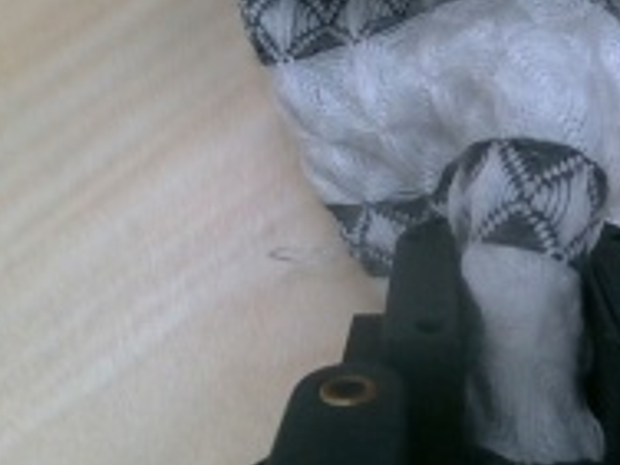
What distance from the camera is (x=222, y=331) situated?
0.132m

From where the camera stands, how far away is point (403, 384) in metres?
0.071

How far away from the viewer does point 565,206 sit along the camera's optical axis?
8.3 cm

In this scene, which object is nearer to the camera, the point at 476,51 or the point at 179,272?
the point at 476,51

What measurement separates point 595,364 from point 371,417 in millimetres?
32

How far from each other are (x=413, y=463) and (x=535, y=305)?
23mm

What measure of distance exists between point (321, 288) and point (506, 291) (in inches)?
2.10

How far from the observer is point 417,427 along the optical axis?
0.076 metres

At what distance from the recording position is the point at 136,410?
131 millimetres

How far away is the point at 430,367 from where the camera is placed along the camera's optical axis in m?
0.075

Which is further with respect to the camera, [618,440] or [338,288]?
[338,288]

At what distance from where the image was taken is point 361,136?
0.330 feet

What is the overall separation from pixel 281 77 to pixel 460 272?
0.038m

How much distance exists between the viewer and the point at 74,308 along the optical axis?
134mm

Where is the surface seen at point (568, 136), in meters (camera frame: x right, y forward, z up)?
(0.032, 0.084, 0.012)

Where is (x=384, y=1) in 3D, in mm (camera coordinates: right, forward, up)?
(10, 98, 32)

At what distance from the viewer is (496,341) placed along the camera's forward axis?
0.270 ft

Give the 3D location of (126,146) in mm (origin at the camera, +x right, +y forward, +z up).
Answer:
(-32, 138, 16)

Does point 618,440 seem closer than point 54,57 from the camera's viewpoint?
Yes

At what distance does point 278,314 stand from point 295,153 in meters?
0.030
